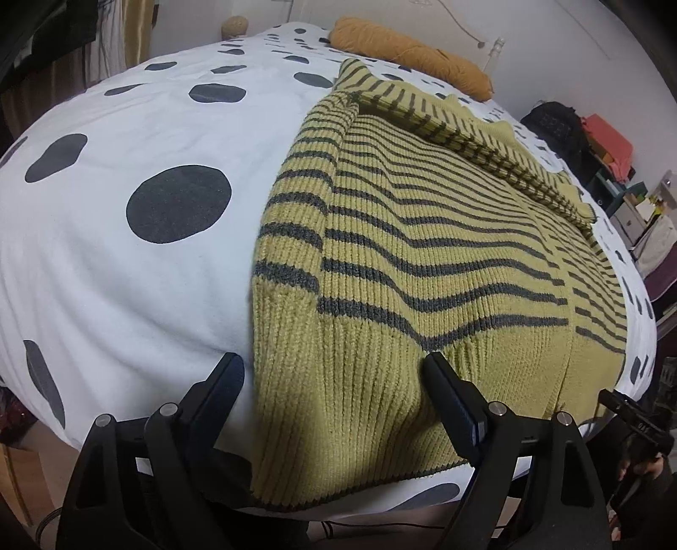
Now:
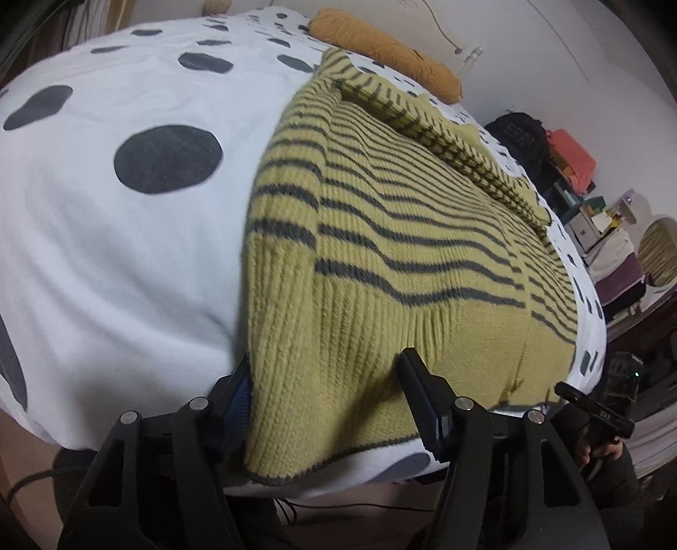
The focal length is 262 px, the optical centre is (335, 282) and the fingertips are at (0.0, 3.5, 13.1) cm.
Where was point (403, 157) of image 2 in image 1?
[429, 168]
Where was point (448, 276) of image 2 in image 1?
[476, 306]
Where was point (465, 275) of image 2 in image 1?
[496, 301]
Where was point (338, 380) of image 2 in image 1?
[353, 418]
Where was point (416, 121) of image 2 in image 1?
[441, 126]
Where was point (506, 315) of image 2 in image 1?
[546, 337]
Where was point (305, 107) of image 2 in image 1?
[313, 130]
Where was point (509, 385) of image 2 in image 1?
[550, 410]
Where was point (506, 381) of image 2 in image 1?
[546, 406]
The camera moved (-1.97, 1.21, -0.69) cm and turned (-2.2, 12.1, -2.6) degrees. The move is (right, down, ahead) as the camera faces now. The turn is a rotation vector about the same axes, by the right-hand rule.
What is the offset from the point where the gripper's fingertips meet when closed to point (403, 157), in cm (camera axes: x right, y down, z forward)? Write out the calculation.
In image 1: (429, 168)
Lens distortion: too large to triangulate
Estimated depth ≈ 21.1 cm
Right of the camera ≈ 6.1 cm
Down from the camera ≈ -11.2 cm
From the fingertips = (right, down, depth) - fingertips = (6.1, -11.2, 21.1) - (0.0, 3.5, 13.1) = (6.1, -14.7, 8.0) cm
Between the fingers? no
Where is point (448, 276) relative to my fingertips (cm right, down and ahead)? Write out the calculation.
In image 1: (476, 306)
Lens distortion: too large to triangulate
Estimated depth ≈ 14.7 cm
Right of the camera ≈ 6.8 cm
Down from the camera ≈ -0.3 cm
From the fingertips = (right, down, depth) - fingertips = (6.8, -0.3, 14.7) - (0.0, 3.5, 13.1) = (6.8, -3.8, 1.6) cm
Between the fingers? no
